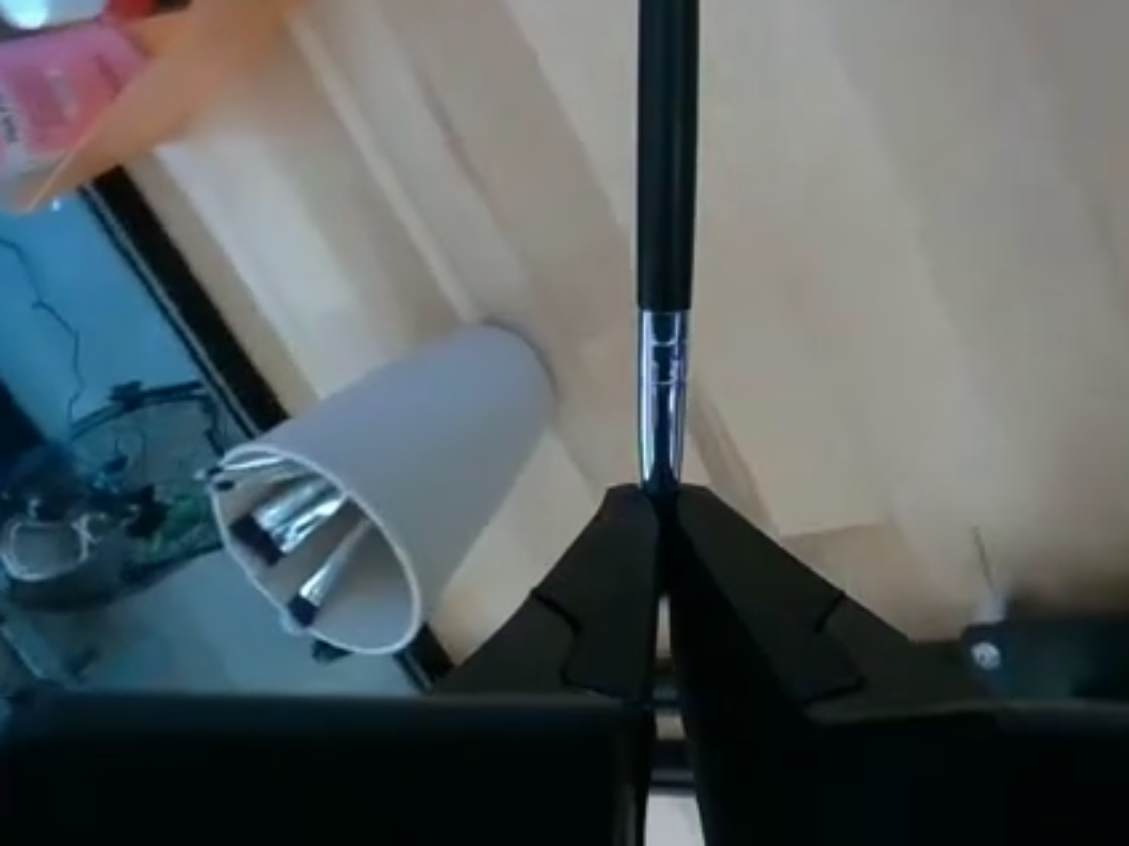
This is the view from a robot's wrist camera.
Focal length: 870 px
Q1. Would sliding the cup rightward in the image start closing the horizontal gap to the silver ferrule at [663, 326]?
A1. yes

Q2. If I tell someone standing where the camera is to look left of the silver ferrule to find the cup, is that correct advice?
A2. yes

Q3. If the camera were focused on the cup, would switching to the silver ferrule mean focusing nearer?
A3. yes

